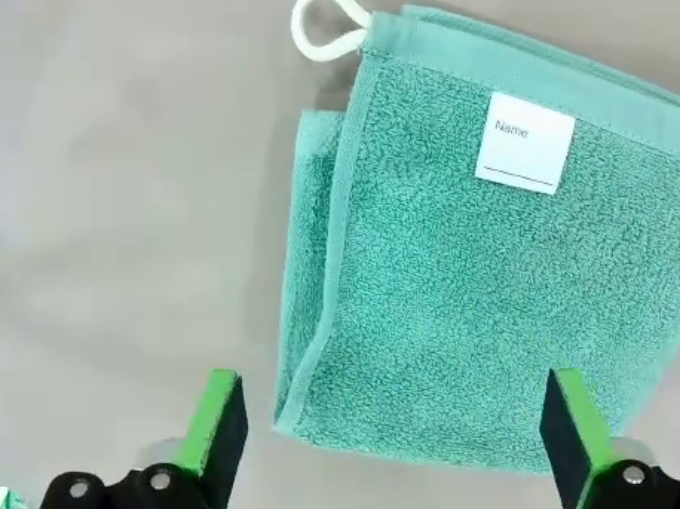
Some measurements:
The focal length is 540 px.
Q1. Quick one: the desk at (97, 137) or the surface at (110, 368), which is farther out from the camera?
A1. That's the surface at (110, 368).

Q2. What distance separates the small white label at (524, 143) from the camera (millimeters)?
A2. That's 183 mm.

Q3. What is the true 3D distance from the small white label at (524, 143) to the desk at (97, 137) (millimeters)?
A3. ~185 mm

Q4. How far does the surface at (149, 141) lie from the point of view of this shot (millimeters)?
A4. Estimated at 227 mm.

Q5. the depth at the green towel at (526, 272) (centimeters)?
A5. I'd estimate 20.2 cm.

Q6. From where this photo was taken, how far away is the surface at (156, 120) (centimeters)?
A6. 22.2 cm or so.

